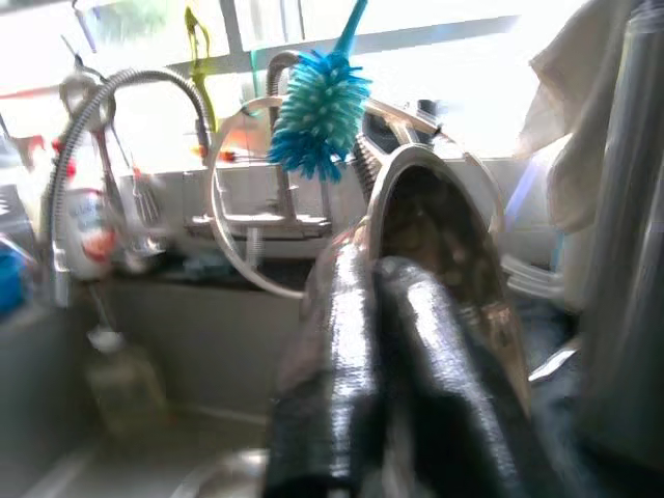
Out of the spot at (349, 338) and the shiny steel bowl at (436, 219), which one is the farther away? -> shiny steel bowl at (436, 219)
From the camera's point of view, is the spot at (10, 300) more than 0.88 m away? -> no
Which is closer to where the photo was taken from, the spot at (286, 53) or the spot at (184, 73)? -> spot at (286, 53)
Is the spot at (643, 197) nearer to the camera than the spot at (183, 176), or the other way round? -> spot at (643, 197)
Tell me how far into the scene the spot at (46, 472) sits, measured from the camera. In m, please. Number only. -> 0.528
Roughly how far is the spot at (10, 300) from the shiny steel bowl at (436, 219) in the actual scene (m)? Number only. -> 0.569
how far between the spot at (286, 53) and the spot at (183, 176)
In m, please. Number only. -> 0.238
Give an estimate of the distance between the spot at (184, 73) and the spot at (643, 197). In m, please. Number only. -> 0.500
